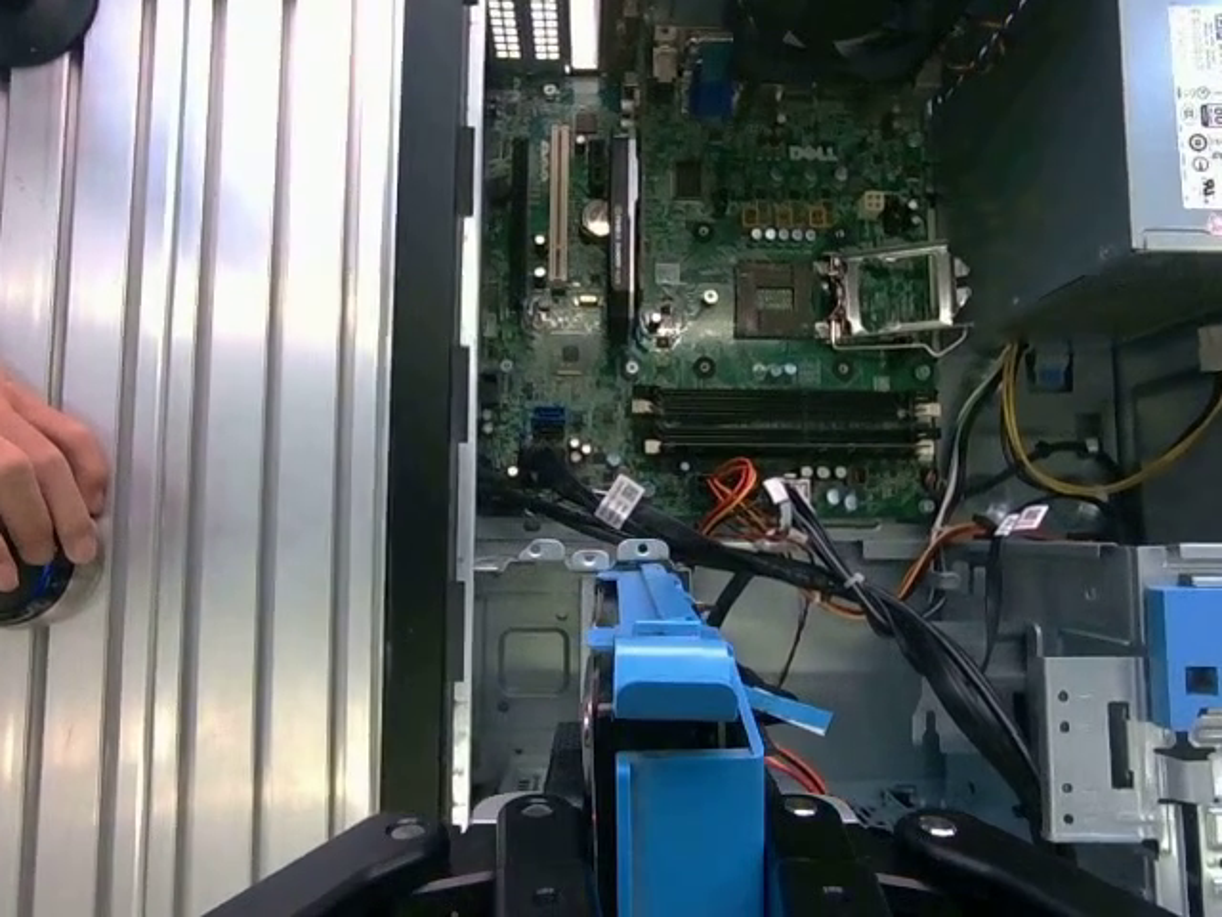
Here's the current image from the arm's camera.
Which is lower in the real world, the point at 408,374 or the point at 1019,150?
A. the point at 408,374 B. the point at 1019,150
B.
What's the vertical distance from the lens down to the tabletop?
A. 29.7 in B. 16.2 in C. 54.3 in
B.
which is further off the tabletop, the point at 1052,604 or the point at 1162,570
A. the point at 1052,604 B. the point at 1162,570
B.
